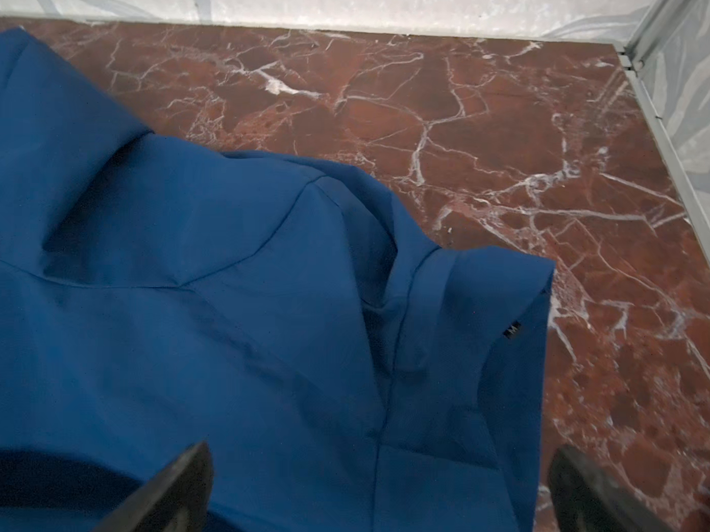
**What distance separates the spot at pixel (x=700, y=11) from the camera? No need to be exact. Tell me briefly.**
Roughly 39 cm.

**How far off is the spot at pixel (x=602, y=35) from the spot at pixel (x=292, y=22)? No need to be exact. Tell me briefly.**
Looks like 43 cm.

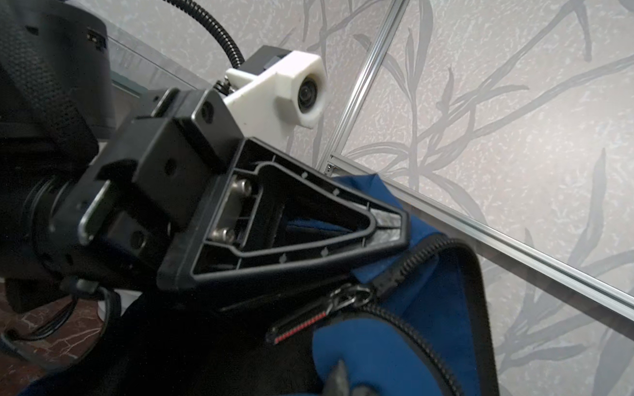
**What distance separates the spot at pixel (x=426, y=52) from the camera? No need to be exact. Tell me briefly.**
Roughly 79 cm.

**How far off is the spot at pixel (x=378, y=127) from the spot at pixel (x=610, y=65)? No need to be exact. Tell me briefly.**
Looks like 48 cm.

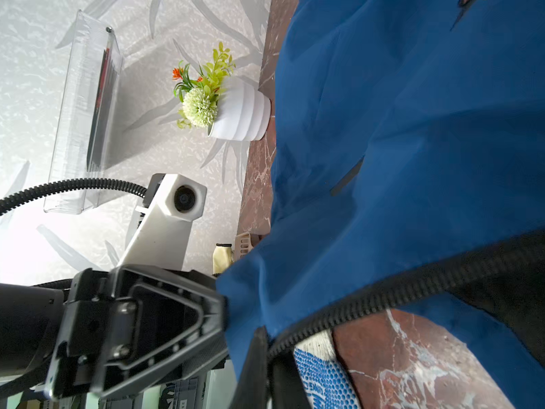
**What distance separates the spot at pixel (x=151, y=168) from the camera? No need to be exact. Tell me briefly.**
Roughly 58 cm.

**How far off is the spot at pixel (x=248, y=91) from the spot at pixel (x=206, y=278)? No need to be exact. Tell me briefly.**
Looks like 40 cm.

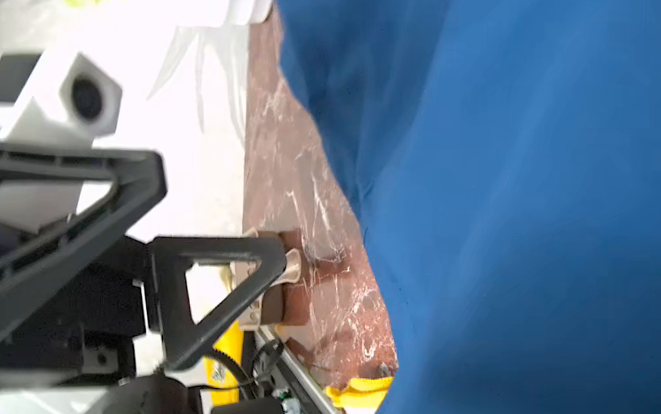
**What distance separates the spot at pixel (x=20, y=330) from the camera? No need to be exact. Tell me briefly.**
Roughly 16 cm.

**How far off is the spot at pixel (x=110, y=349) from the spot at pixel (x=309, y=157)? No need to be exact. Tell me briefly.**
Looks like 19 cm.

